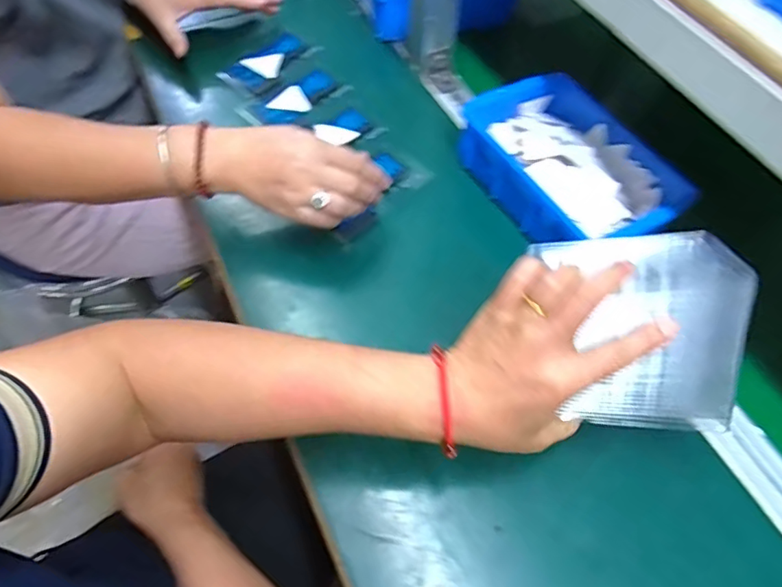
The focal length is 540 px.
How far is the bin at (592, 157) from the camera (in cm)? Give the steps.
Endpoints: (479, 94), (643, 235)
Physical span ≈ 21.0 cm
Apparent span = √((643 - 479)² + (235 - 94)²) = 216 px
Distance = focal length · physical span / apparent span = 540 · 21.0 / 216 = 52.5 cm
